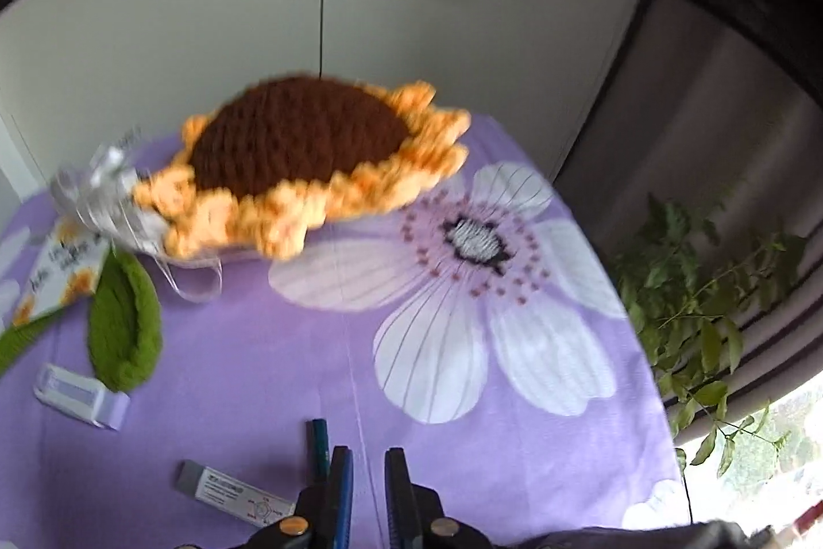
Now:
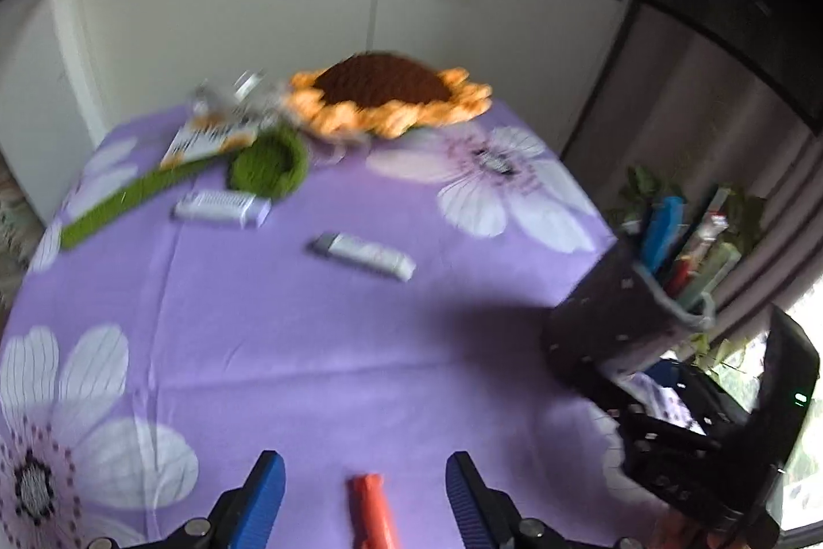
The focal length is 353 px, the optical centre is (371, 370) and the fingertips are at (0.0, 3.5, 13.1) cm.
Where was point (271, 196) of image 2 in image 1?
[120, 389]
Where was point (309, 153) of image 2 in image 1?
[166, 298]
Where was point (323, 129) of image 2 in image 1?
[180, 250]
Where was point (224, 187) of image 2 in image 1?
[85, 349]
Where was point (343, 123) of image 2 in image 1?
[209, 237]
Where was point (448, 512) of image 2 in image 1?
out of view
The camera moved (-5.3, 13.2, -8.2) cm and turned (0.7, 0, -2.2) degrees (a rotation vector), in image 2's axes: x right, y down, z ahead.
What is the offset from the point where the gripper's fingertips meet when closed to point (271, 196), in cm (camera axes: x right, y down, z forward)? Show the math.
Match in image 1: (120, 389)
Lens distortion: too large to triangulate
Depth ≈ 22.8 cm
Right of the camera ≈ -7.3 cm
Down from the camera ≈ -12.6 cm
From the fingertips = (right, down, depth) − fingertips = (-7.3, -12.6, 22.8) − (0.0, 3.5, 13.1) = (-7.3, -16.1, 9.7) cm
Between the fingers? no
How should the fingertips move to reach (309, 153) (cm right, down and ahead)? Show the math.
Match in image 1: (166, 298)
Lens distortion: too large to triangulate
Depth ≈ 25.0 cm
Right of the camera ≈ -5.2 cm
Down from the camera ≈ -17.9 cm
From the fingertips = (right, down, depth) − fingertips = (-5.2, -17.9, 25.0) − (0.0, 3.5, 13.1) = (-5.2, -21.4, 11.9) cm
Between the fingers? no
